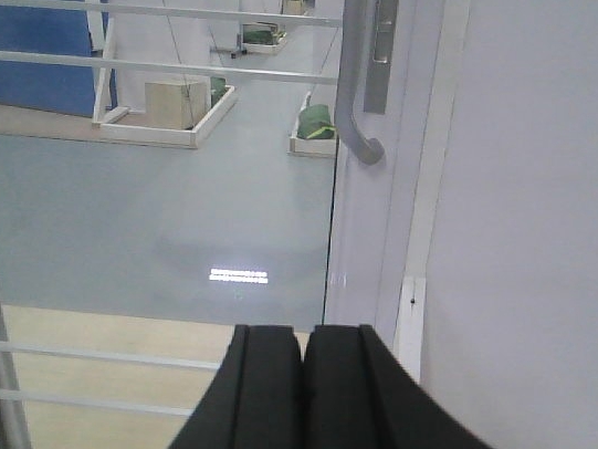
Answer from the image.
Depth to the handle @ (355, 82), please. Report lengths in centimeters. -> roughly 62.9 cm
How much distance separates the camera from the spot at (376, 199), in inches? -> roughly 29.0 in
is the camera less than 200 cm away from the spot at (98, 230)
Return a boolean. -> true
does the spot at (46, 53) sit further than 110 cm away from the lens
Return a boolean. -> false
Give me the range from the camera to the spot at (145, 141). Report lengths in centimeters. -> roughly 74.6 cm
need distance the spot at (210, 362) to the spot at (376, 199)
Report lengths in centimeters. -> roughly 40.5 cm
